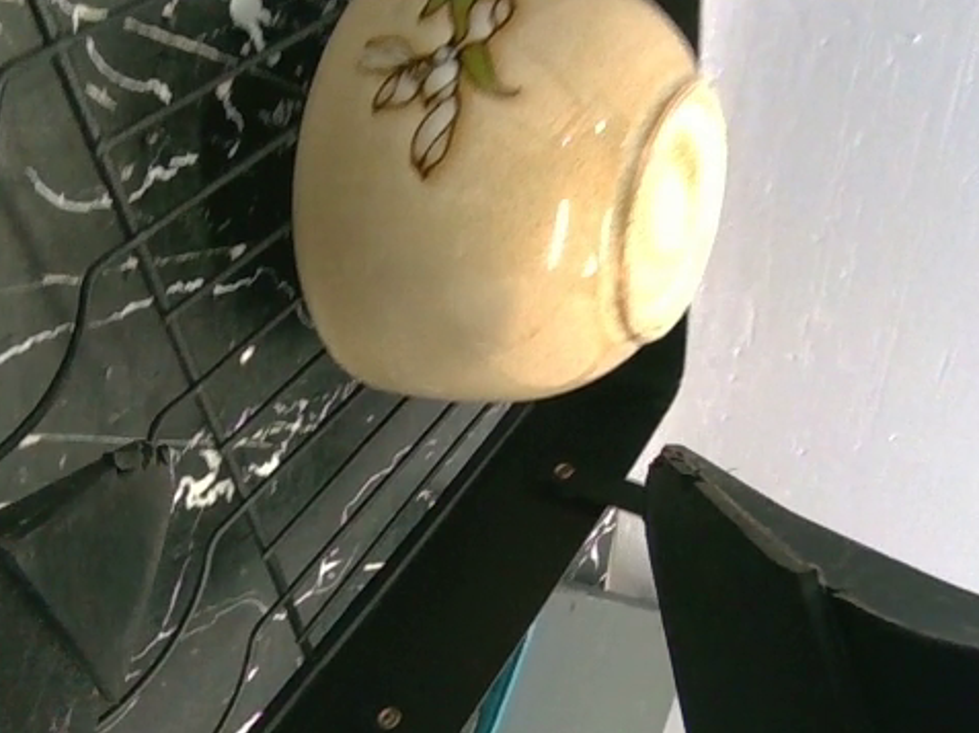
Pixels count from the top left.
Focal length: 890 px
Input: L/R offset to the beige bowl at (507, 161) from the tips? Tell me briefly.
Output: Close to 20 mm to the right.
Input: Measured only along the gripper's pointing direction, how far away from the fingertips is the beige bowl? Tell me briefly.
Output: 58 mm.
